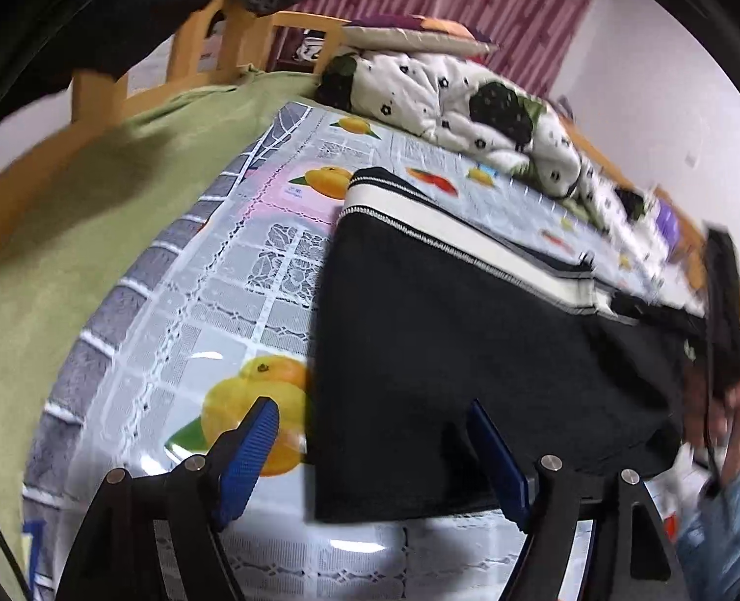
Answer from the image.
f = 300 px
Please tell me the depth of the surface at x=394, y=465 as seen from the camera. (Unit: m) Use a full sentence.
The camera's distance to the surface at x=394, y=465 comes out to 0.110 m.

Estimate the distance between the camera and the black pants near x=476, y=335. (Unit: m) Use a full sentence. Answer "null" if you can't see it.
From the lens, the black pants near x=476, y=335 are about 0.184 m away.

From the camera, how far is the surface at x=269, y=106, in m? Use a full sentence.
Along the camera's viewing axis, the surface at x=269, y=106 is 0.444 m out.

